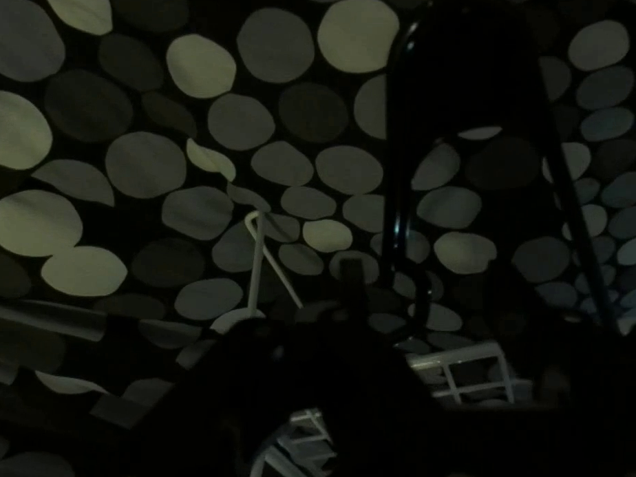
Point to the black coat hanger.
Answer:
(396, 217)

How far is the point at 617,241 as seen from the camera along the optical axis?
36.6cm

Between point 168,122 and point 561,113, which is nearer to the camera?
point 561,113

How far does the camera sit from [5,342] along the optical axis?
0.45 m

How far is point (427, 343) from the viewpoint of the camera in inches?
17.77

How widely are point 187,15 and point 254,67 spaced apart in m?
0.04

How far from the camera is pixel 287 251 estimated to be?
0.43 metres

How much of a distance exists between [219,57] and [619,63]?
0.746 feet

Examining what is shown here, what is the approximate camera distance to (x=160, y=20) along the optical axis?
285mm

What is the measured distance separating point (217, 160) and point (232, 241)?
0.09m

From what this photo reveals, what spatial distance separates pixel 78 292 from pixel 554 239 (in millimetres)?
368

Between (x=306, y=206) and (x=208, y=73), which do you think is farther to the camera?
(x=306, y=206)

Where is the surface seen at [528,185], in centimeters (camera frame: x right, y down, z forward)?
(14.1, -3.6, 33.4)

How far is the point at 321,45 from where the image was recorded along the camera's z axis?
0.29m

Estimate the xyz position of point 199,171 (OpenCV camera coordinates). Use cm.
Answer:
(-8.7, -4.9, 37.4)

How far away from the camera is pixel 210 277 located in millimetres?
434

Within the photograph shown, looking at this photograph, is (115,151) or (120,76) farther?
(115,151)

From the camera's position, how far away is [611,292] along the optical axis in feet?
1.32
